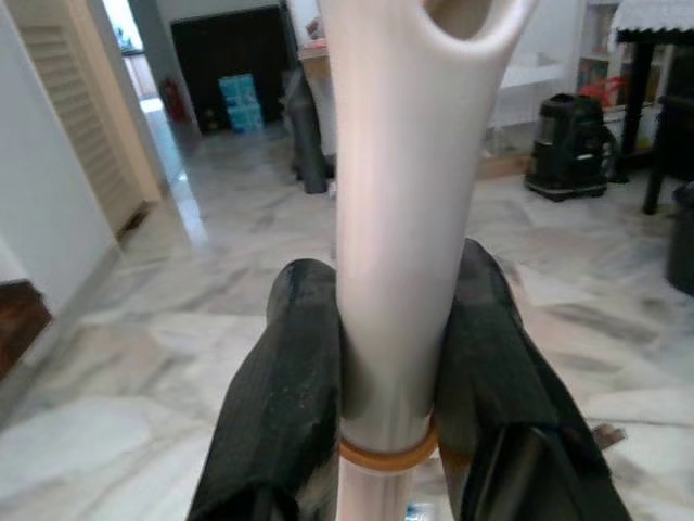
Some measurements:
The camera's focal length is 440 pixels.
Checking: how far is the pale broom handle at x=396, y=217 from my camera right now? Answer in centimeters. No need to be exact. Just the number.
6
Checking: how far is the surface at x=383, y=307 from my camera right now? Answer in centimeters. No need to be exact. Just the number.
7
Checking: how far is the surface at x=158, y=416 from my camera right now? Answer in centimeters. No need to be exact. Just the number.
107
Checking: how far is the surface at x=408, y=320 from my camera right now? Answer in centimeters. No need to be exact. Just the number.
7
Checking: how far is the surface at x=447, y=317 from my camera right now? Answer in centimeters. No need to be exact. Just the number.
8
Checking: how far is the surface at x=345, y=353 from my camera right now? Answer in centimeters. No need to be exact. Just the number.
8
